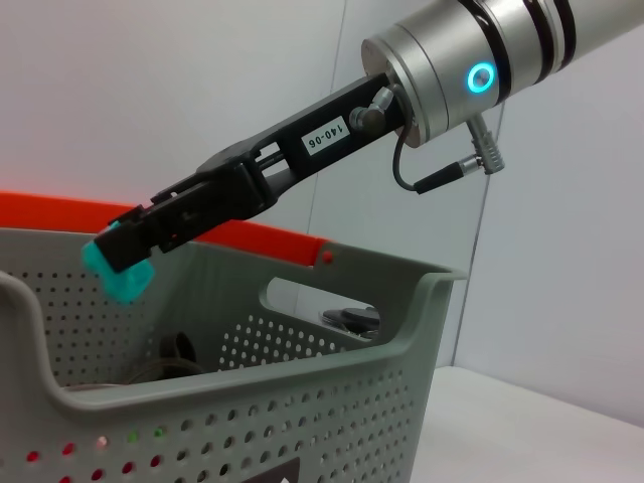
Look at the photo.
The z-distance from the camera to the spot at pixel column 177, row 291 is 500 mm.
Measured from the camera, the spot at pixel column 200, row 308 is 505 mm away.
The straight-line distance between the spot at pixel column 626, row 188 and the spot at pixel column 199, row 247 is 604 mm.
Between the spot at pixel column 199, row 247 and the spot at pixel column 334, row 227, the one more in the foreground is the spot at pixel column 199, row 247.
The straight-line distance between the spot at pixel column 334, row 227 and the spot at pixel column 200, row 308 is 211 mm.
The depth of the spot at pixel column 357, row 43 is 635 mm.
